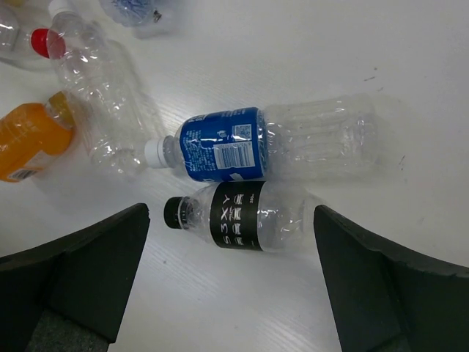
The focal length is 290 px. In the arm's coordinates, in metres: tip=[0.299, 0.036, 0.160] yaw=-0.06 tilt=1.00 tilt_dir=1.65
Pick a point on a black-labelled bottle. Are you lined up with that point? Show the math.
Black-labelled bottle: pixel (249, 215)
Spot straight below the gripper: (256, 209)
Offset right in the picture: about -0.006 m
Offset up in the picture: about -0.005 m
Picture right, in the arm's axes = (cos(yaw), sin(yaw)) = (cos(-0.06), sin(-0.06)) = (0.998, -0.060)
Picture up, in the arm's axes = (-sin(yaw), cos(yaw)) = (0.060, 0.998)
Move = offset right * picture right + offset up * picture up = -0.006 * (0.998, -0.060) + (-0.005) * (0.060, 0.998) = (-0.006, -0.005) m
Target = tip + move = (0.299, 0.036) + (-0.006, -0.005) = (0.293, 0.031) m
Length of the move = sqrt((-0.006)^2 + (-0.005)^2) = 0.008 m
Lined up (within 0.02 m)? 0.008 < 0.02, so yes
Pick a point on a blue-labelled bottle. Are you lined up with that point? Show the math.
Blue-labelled bottle: pixel (278, 143)
Spot straight below the gripper: (256, 209)
Offset right in the picture: about 0.013 m
Offset up in the picture: about 0.067 m
Picture right, in the arm's axes = (cos(yaw), sin(yaw)) = (cos(-0.06), sin(-0.06)) = (0.998, -0.060)
Picture up, in the arm's axes = (-sin(yaw), cos(yaw)) = (0.060, 0.998)
Move = offset right * picture right + offset up * picture up = 0.013 * (0.998, -0.060) + 0.067 * (0.060, 0.998) = (0.017, 0.066) m
Target = tip + move = (0.299, 0.036) + (0.017, 0.066) = (0.316, 0.102) m
Length of the move = sqrt(0.017^2 + 0.066^2) = 0.068 m
Lined up (within 0.02 m)? 0.068 >= 0.02, so no
